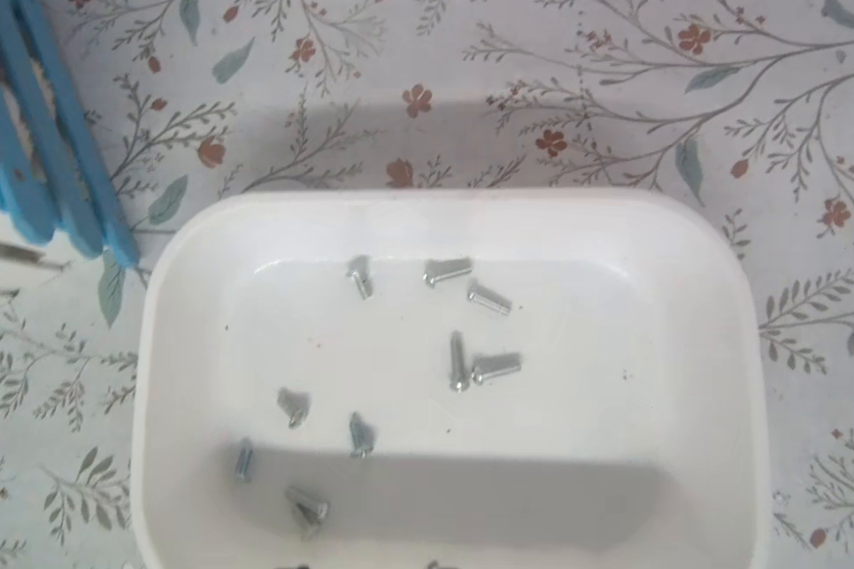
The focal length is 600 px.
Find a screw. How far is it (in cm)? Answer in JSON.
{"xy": [480, 292], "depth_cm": 30.2}
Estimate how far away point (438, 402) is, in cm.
29.8
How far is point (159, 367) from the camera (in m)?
0.260
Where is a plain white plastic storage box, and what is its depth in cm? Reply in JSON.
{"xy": [575, 480], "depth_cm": 28.5}
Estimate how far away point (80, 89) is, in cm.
35.0
